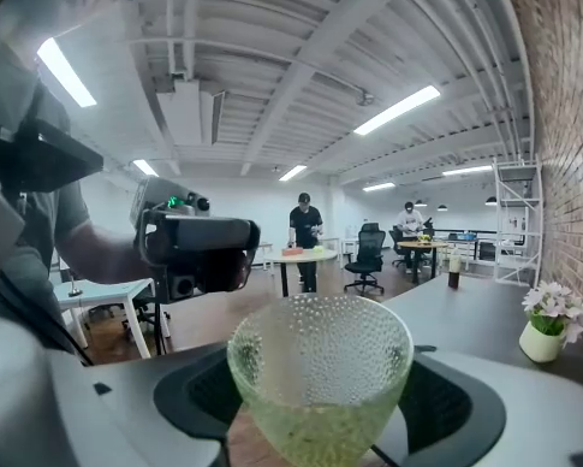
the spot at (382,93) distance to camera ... 2.08 meters
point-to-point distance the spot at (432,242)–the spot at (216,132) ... 4.33 meters
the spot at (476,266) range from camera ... 3.16 meters
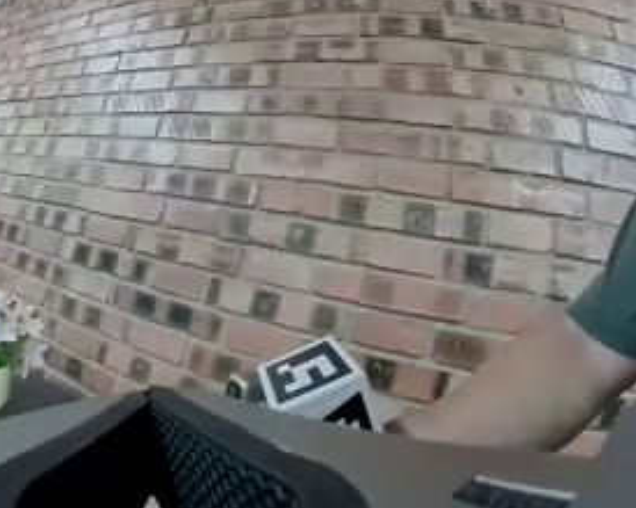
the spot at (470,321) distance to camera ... 0.57 meters
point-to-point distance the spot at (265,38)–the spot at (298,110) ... 0.19 meters
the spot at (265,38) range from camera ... 0.66 meters
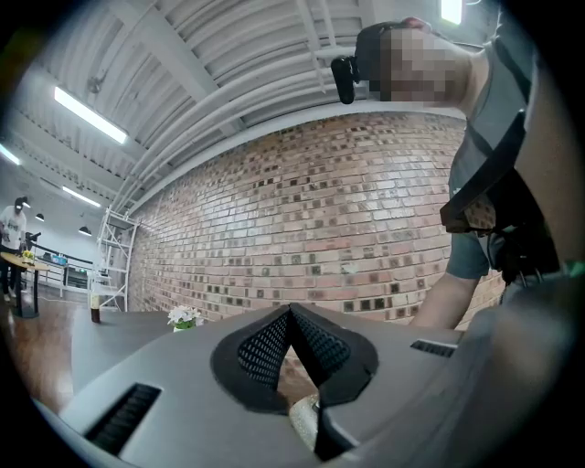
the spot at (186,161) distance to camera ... 1.63 meters
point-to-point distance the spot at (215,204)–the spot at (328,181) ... 0.91 meters
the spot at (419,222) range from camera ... 0.57 meters
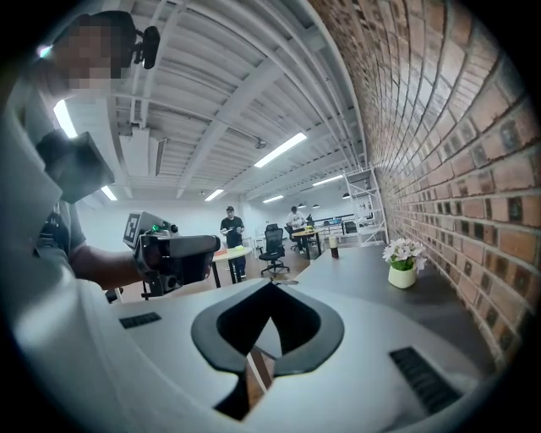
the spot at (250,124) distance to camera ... 2.12 meters
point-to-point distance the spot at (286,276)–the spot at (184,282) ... 2.64 meters
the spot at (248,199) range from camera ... 5.62 meters
